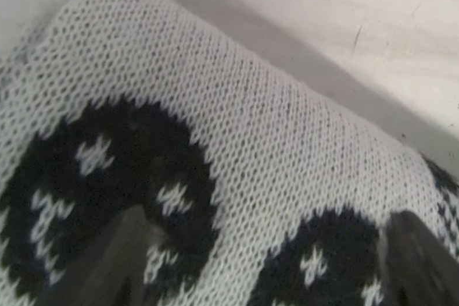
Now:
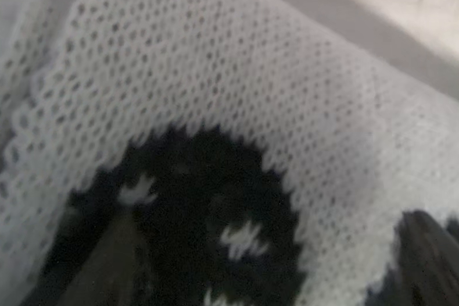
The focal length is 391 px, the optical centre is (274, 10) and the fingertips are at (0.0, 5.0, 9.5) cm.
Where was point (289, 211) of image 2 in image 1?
[208, 178]
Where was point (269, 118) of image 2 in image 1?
[196, 104]
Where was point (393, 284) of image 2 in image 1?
[290, 251]
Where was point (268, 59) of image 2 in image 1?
[199, 63]
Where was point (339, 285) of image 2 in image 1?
[244, 244]
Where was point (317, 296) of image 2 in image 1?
[226, 251]
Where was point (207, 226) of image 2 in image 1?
[149, 185]
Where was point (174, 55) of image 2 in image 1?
[126, 48]
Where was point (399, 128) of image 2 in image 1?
[305, 130]
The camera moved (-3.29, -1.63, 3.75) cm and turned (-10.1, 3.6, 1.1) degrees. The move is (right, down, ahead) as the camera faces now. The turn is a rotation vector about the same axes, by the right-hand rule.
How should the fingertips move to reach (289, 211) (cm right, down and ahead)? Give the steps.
In image 1: (208, 178)
Lens distortion: small
Without the rotation = (208, 178) rotated by (10.1, -3.6, -1.1) degrees = (189, 104)
Parallax in y = 104 − 211 = -107 px
Pixels from centre = 104 − 10 = 94 px
Depth = (focal length × move down − pixels from centre × move ahead) / parallax = (391 × (-1.63) − 94 × 3.75) / (-107) = (-637.33 − 352.5) / (-107) = -989.83 / (-107) = 9.3 cm
Right of the camera ≈ 0.3 cm
Down from the camera ≈ 4.5 cm
From the fingertips = (right, down, depth) − fingertips = (0.3, 4.5, 9.3) − (0.0, 5.0, 9.5) = (0.3, -0.5, -0.2) cm
Between the fingers? yes
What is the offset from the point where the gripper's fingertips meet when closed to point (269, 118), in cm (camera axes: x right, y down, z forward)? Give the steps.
In image 1: (196, 104)
Lens distortion: small
Without the rotation = (196, 104) rotated by (10.1, -3.6, -1.1) degrees = (174, 36)
Parallax in x = 174 − 269 = -95 px
Pixels from centre = 174 − 274 = -100 px
Depth = (focal length × move right − pixels from centre × move ahead) / parallax = (391 × (-3.29) − (-100) × 3.75) / (-95) = (-1286.39 − (-375)) / (-95) = -911.39 / (-95) = 9.6 cm
Right of the camera ≈ -0.1 cm
Down from the camera ≈ 2.5 cm
From the fingertips = (right, down, depth) − fingertips = (-0.1, 2.5, 9.6) − (0.0, 5.0, 9.5) = (-0.1, -2.5, 0.1) cm
Between the fingers? no
